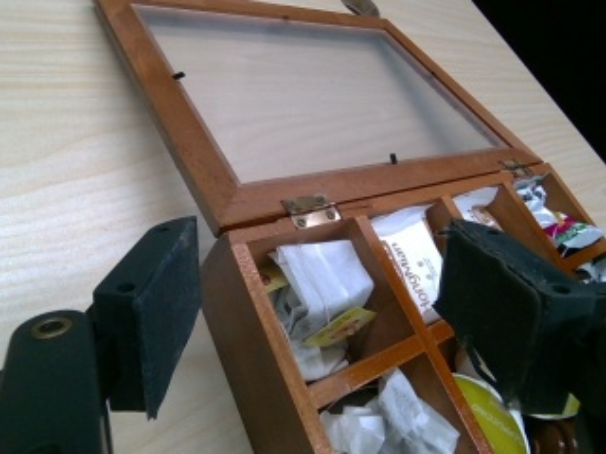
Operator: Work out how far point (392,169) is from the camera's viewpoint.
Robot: Around 8.7 inches
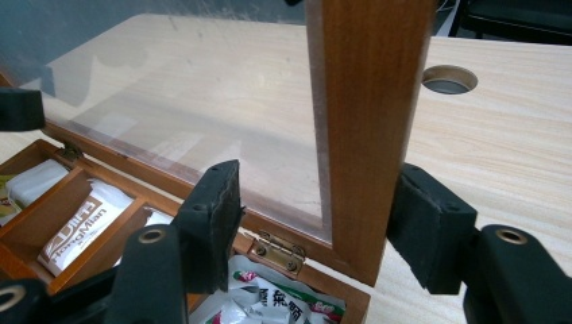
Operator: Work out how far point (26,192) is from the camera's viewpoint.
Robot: Around 7.5 inches
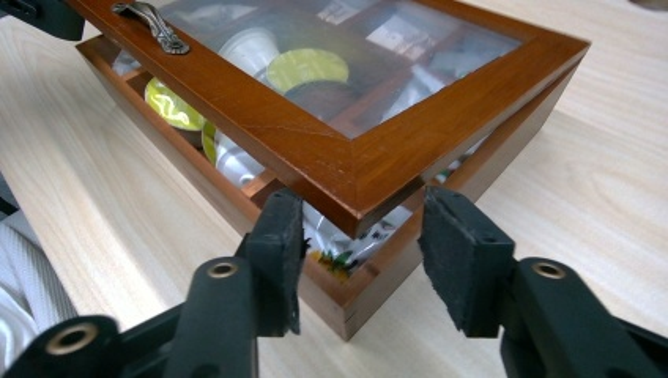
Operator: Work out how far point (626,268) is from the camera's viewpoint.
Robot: Around 6.7 inches
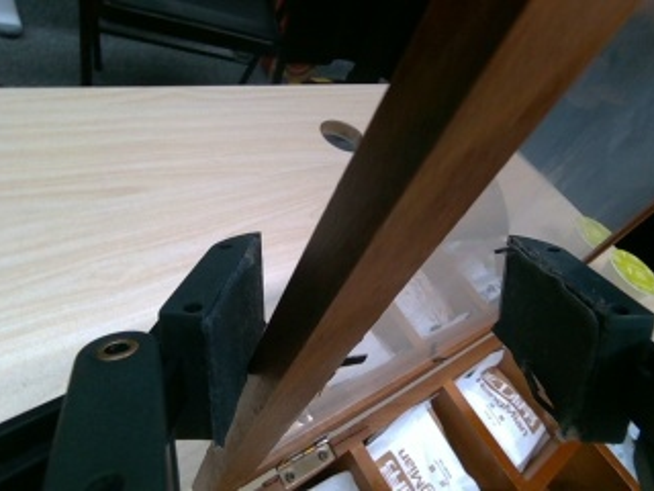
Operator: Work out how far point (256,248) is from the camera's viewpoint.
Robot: Around 3.7 inches
